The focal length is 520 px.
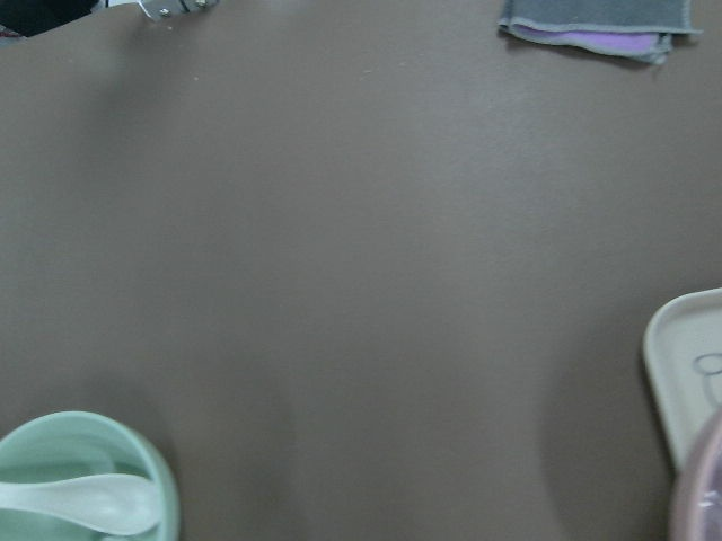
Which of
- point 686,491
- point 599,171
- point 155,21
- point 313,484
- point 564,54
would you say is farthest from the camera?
point 155,21

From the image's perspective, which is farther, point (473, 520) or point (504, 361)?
point (504, 361)

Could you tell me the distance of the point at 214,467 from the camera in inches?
13.36

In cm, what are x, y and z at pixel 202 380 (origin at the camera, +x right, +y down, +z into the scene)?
(-11.0, 7.7, 35.8)

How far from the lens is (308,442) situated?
13.19 inches

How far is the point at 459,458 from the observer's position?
0.318m

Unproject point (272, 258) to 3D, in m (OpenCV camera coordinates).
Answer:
(-0.065, -0.007, 0.377)

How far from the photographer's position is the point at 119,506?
1.051ft

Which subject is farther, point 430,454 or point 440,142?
point 440,142

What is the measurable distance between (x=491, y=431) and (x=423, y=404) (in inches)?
1.73

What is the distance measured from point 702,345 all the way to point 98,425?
36.4cm

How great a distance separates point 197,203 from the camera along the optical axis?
40.0 centimetres

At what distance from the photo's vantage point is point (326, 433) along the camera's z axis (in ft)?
1.099

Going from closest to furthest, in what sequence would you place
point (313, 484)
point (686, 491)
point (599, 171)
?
point (686, 491)
point (313, 484)
point (599, 171)

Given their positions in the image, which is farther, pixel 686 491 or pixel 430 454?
pixel 430 454

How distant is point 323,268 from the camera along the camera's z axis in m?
0.369

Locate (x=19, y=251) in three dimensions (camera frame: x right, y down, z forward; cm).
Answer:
(-27.2, -1.3, 41.3)

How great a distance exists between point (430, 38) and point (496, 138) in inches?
4.06

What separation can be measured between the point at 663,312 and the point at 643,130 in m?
0.133

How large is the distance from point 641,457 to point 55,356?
0.397 meters

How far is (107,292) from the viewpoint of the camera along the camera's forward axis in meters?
0.390

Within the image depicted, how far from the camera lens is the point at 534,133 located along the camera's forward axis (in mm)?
375

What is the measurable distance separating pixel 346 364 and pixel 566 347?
141 mm
